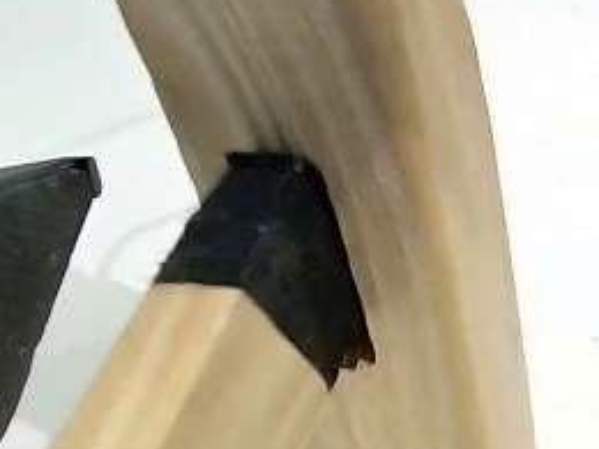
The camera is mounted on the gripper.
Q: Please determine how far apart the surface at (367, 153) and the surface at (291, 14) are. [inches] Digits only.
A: 0.6
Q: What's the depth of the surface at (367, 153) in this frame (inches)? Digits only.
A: 2.9
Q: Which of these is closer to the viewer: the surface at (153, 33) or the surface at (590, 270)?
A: surface at (153, 33)
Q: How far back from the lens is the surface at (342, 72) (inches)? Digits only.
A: 2.7
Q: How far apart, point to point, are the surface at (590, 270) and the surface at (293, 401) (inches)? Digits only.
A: 7.4
